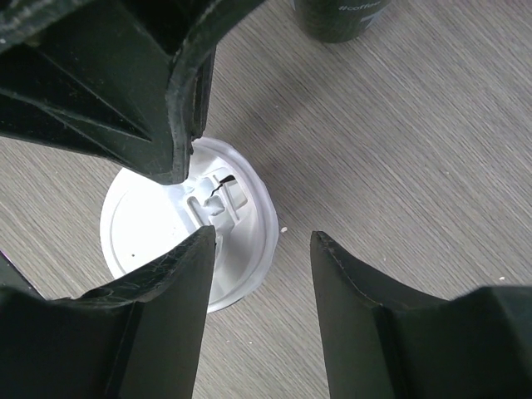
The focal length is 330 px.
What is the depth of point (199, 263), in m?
0.12
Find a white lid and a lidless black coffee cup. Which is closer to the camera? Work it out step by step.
White lid: at (148, 216), depth ~ 15.8 cm
Lidless black coffee cup: at (331, 21), depth ~ 19.5 cm
Comparison: 15.8 < 19.5
Answer: white lid
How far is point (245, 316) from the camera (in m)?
0.26
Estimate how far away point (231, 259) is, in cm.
15.4
